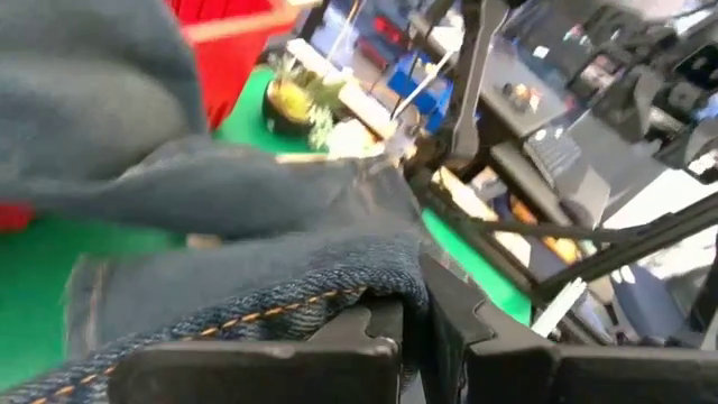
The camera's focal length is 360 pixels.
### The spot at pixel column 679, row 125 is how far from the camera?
approx. 32.8 centimetres

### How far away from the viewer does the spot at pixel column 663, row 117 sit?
approx. 33.2 centimetres

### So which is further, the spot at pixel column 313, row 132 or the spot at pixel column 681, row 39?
the spot at pixel column 313, row 132

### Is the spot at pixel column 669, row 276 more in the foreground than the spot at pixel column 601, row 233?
no

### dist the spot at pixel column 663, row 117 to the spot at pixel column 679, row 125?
approx. 1.4 centimetres

